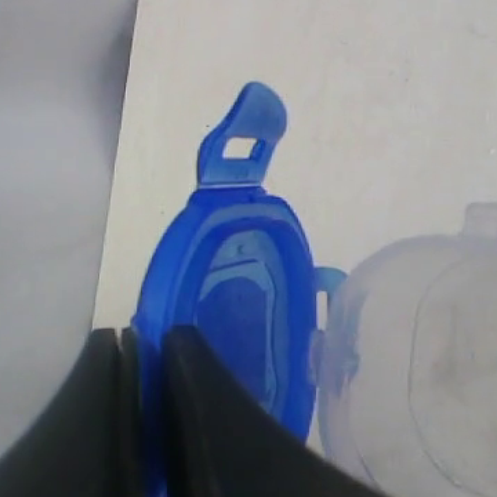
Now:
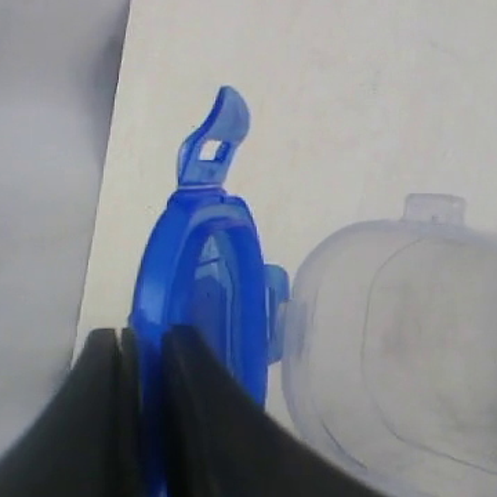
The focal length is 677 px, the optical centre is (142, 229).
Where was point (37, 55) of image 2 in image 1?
[42, 55]
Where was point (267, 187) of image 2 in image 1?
[289, 190]
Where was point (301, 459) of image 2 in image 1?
on the gripper
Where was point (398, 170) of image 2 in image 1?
[435, 170]
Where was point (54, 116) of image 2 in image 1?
[61, 119]
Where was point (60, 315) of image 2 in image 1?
[70, 328]
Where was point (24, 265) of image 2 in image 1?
[31, 277]
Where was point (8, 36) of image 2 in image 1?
[10, 35]
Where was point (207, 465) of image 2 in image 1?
on the gripper
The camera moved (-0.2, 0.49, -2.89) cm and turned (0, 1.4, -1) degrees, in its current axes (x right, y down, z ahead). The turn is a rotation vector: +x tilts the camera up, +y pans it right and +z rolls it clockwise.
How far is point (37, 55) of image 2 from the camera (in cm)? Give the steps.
In image 1: (42, 55)
Lens distortion: small
With the camera's turn undone = (42, 55) rotated by (0, -1.4, 1) degrees = (28, 52)
Shift in x = 28 - 37 = -9 px, too small to triangulate
Estimated depth ~ 49.4 cm
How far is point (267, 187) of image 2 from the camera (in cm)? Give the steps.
In image 1: (289, 190)
Lens distortion: small
With the camera's turn undone = (289, 190) rotated by (0, -1.4, 1) degrees = (272, 193)
Shift in y = 193 - 187 = 6 px, too small to triangulate
Estimated depth ~ 42.5 cm
